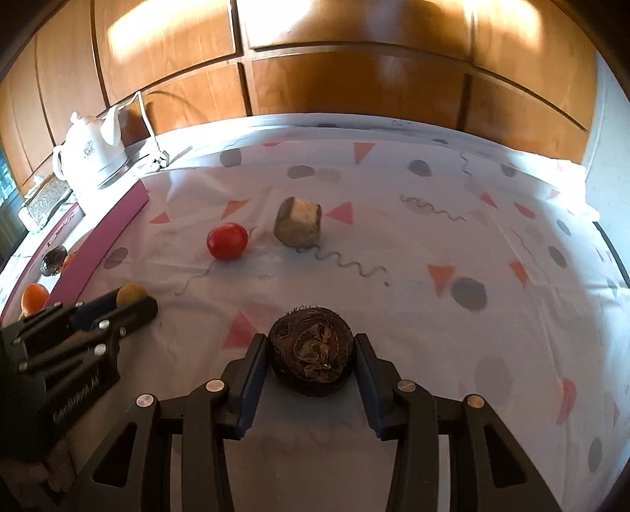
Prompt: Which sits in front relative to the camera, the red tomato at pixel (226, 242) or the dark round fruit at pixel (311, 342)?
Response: The dark round fruit.

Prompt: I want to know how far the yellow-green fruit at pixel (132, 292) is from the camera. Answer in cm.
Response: 13.4 cm.

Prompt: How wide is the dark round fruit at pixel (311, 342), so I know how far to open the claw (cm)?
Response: 3.9 cm.

